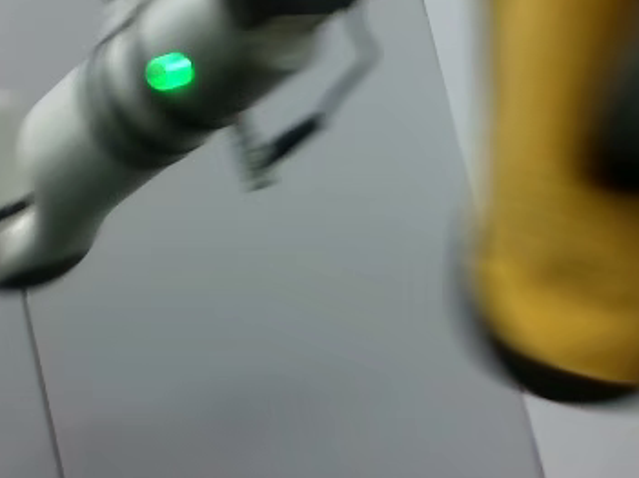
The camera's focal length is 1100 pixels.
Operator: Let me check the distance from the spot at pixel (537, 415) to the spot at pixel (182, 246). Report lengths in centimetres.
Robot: Around 33.8 centimetres.
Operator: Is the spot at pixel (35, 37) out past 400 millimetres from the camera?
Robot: yes
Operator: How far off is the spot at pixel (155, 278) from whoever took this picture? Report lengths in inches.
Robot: Maybe 31.8 inches.
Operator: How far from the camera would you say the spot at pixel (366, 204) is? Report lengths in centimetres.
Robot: About 89.7 centimetres from the camera.
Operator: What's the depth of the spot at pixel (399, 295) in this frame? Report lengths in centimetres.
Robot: Around 89.7 centimetres.
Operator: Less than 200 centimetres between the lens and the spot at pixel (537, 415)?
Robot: yes
